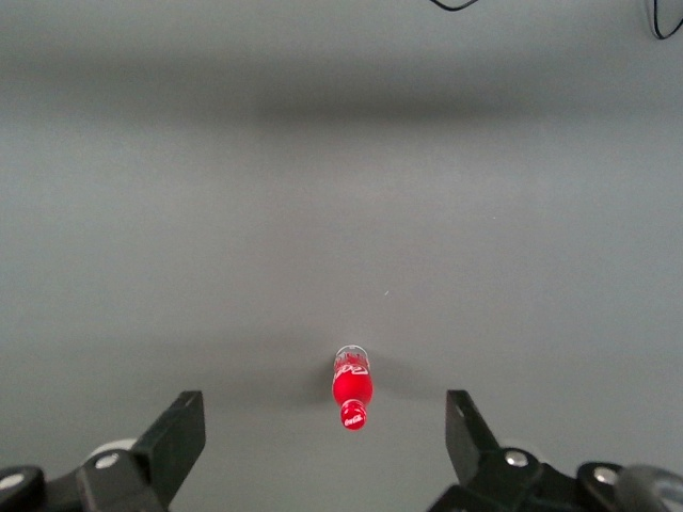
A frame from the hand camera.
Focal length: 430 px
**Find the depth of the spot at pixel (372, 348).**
approx. 639 millimeters

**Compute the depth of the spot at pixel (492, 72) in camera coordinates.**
approx. 601 millimeters

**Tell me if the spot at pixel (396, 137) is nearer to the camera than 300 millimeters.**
no

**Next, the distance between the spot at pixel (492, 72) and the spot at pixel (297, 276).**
approx. 404 millimeters

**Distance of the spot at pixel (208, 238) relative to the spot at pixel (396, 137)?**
approx. 312 millimeters

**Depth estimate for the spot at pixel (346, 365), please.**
approx. 585 millimeters

